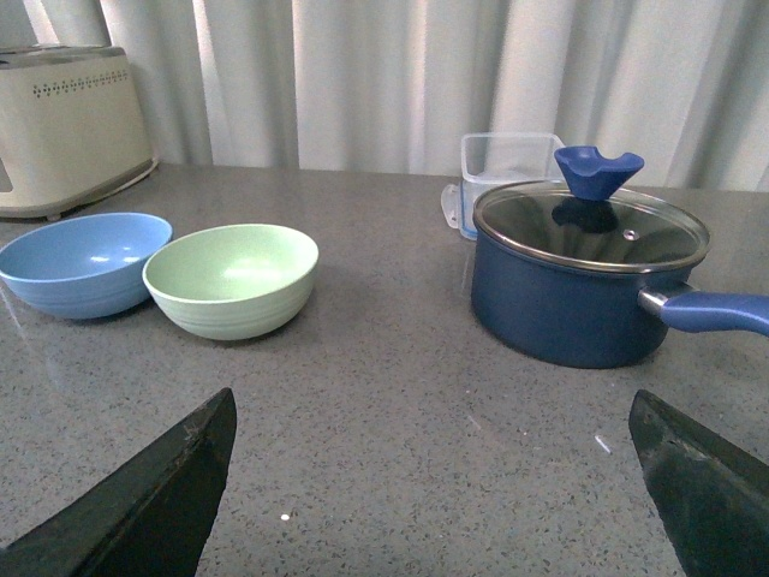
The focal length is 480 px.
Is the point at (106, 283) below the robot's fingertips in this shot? No.
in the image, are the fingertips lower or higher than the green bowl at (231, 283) Lower.
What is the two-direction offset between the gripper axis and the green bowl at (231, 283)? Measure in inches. Left 5.9 in; down 5.6 in.
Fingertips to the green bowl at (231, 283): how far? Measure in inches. 14.7 in.
